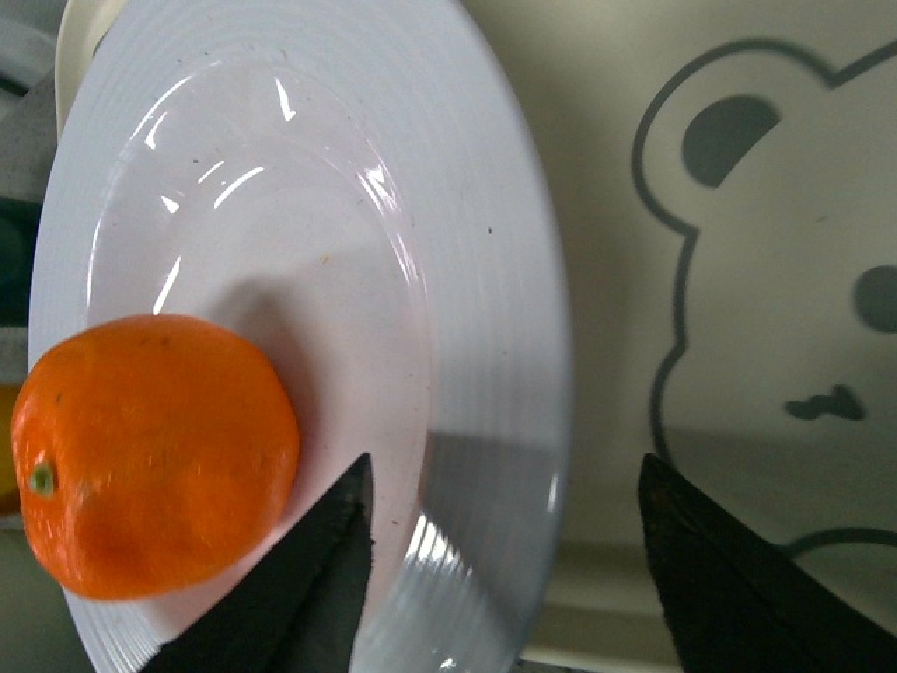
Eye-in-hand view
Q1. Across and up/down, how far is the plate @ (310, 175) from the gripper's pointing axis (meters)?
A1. 0.046 m left; 0.034 m up

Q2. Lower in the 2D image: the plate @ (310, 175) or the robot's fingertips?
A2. the robot's fingertips

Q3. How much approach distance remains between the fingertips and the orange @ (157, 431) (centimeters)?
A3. 1.9 cm

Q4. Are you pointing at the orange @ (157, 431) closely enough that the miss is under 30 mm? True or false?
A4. false

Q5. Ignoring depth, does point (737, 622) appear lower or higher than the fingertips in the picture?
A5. lower

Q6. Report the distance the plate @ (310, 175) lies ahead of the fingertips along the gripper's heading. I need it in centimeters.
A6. 7.7 cm

